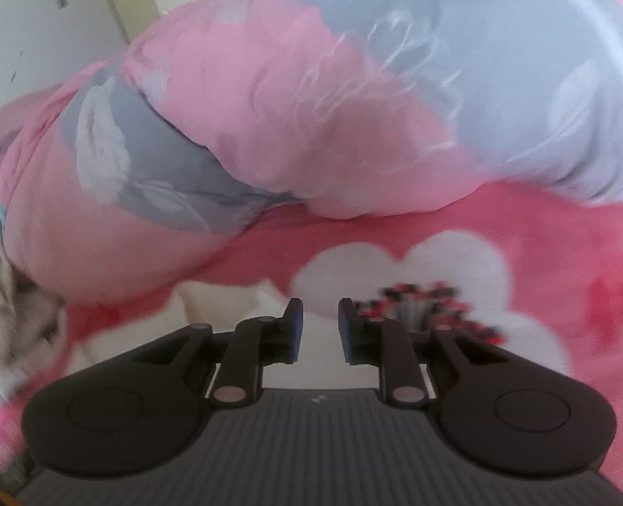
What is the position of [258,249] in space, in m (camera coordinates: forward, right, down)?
(0.323, -0.057, -0.004)

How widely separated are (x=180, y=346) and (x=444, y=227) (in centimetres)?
24.4

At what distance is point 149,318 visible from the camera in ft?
0.948

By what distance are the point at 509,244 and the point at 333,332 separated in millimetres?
167

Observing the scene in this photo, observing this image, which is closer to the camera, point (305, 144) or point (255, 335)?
point (255, 335)

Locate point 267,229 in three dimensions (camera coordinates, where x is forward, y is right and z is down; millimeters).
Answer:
(340, -49, -27)

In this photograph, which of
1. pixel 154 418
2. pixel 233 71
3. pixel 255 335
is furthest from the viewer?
pixel 233 71

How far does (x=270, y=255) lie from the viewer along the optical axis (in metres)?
0.309

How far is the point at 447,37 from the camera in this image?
14.0 cm

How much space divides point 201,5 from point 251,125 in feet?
0.523

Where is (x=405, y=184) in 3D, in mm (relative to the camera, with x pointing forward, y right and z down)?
(253, 82, -59)

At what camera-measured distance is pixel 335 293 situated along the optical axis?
0.812 feet

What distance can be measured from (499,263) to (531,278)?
0.031 meters

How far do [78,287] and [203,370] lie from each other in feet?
1.277

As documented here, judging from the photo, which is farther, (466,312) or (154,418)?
(466,312)

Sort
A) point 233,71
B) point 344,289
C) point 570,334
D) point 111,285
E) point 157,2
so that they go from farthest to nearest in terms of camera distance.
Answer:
point 157,2
point 111,285
point 344,289
point 233,71
point 570,334

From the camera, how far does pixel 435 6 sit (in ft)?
0.441

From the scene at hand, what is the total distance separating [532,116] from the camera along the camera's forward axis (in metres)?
0.157

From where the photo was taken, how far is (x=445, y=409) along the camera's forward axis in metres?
0.050

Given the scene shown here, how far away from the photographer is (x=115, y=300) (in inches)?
13.72

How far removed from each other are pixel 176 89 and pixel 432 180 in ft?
0.773

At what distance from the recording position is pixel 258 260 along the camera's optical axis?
1.025ft

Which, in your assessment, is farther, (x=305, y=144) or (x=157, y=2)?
(x=157, y=2)
